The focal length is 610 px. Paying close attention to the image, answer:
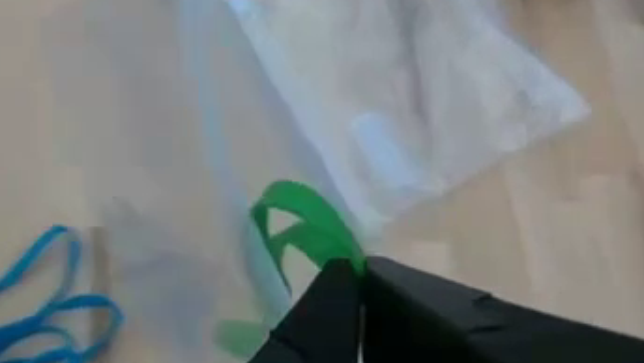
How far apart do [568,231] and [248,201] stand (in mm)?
172

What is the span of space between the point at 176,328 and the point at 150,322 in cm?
1.2

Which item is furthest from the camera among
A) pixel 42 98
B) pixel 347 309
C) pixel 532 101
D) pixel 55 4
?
pixel 532 101

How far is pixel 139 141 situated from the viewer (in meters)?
0.304

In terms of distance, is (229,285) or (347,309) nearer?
(347,309)

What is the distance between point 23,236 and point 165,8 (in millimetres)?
146

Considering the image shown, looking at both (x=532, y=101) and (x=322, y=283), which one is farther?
(x=532, y=101)

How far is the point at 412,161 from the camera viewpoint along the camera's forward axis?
12.91 inches

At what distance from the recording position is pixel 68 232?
279 mm

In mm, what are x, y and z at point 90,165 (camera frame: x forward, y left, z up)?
(294, 114, 8)

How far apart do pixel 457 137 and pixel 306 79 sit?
0.090m

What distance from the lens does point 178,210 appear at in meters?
0.294

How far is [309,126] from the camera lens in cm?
32.4

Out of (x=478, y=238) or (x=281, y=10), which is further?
(x=281, y=10)

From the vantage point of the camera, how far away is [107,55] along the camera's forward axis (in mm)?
318

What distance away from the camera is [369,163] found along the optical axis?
0.322 meters

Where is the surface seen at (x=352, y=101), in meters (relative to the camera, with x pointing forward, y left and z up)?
(0.335, -0.017, 0.044)

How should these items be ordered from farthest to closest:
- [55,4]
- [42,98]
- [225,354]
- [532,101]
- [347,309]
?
1. [532,101]
2. [55,4]
3. [42,98]
4. [225,354]
5. [347,309]

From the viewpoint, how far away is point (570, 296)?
0.316 meters

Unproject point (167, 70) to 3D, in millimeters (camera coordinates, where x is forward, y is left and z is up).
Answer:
(322, 83, 60)

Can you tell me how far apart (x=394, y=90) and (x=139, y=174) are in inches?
5.76

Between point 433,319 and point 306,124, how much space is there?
0.257m

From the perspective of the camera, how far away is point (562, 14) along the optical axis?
1.279 feet
